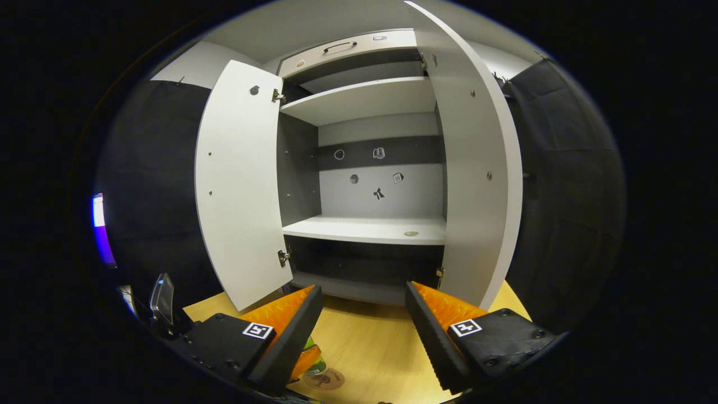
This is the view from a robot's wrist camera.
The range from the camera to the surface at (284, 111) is 0.489 meters.
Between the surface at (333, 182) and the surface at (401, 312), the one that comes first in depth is the surface at (401, 312).
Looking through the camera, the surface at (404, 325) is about 0.424 meters away.
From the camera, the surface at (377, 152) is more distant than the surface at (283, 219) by 0.095 meters.
